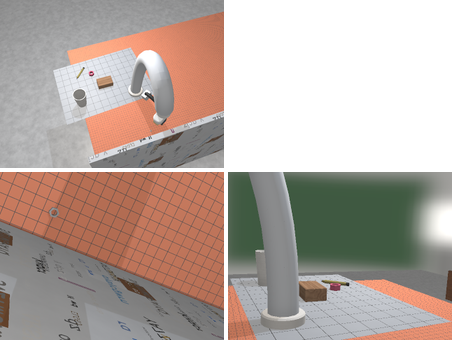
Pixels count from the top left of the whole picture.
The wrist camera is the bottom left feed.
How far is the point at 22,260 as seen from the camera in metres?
0.611

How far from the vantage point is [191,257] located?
16.36 inches

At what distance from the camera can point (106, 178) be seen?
36.2cm

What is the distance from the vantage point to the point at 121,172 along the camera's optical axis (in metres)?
0.364

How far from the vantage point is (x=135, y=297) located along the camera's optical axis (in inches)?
28.81

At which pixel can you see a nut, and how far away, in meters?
(55,215), 0.353 meters

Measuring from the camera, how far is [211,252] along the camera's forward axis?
0.421 meters

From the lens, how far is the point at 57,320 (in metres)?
0.422

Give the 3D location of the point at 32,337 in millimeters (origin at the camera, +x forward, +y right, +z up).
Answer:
(349, -83, -86)

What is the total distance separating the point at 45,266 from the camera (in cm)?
63.9
